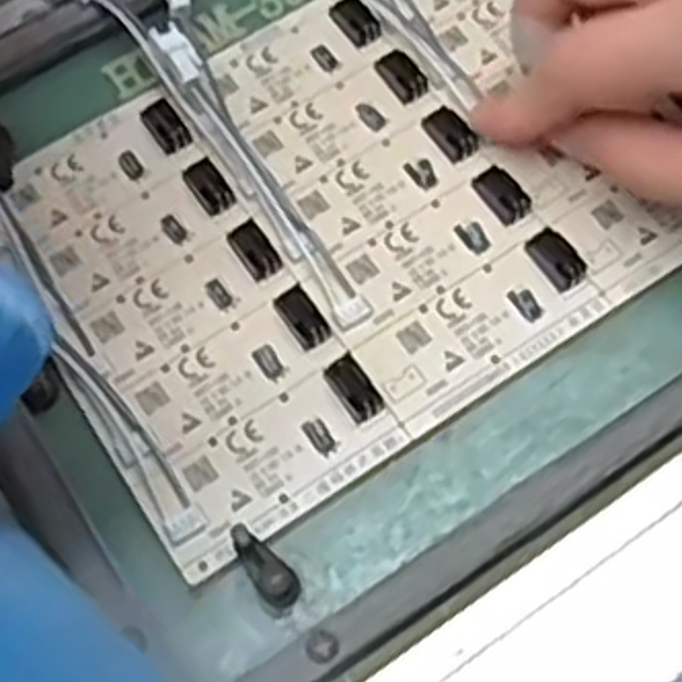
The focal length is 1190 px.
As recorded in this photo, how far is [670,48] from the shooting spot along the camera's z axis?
0.890 feet

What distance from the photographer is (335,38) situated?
34.8 cm

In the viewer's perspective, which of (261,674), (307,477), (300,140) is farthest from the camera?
(300,140)

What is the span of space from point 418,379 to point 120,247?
9.0 centimetres

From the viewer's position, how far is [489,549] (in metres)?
0.28

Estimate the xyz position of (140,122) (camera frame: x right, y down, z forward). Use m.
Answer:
(-0.057, -0.063, 0.339)

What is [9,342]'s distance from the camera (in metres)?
0.20

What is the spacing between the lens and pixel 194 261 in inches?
12.71

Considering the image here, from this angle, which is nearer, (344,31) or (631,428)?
(631,428)

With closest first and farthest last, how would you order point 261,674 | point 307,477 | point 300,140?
point 261,674 → point 307,477 → point 300,140

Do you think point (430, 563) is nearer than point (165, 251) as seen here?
Yes

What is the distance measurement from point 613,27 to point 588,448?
0.10 m

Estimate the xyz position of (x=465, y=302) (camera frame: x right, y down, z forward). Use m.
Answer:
(0.033, -0.010, 0.316)

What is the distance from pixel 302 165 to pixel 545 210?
0.07 m

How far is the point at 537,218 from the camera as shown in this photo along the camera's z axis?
322 millimetres

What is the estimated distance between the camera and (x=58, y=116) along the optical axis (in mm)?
342

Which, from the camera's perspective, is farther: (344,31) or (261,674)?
(344,31)

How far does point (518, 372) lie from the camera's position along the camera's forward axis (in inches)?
12.18

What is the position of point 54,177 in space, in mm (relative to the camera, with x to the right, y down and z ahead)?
(-81, -46, 335)

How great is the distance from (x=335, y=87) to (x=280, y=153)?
27mm

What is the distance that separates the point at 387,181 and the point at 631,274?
0.07 m

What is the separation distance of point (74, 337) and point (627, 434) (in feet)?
0.47

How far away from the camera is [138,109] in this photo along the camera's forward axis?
0.34 meters
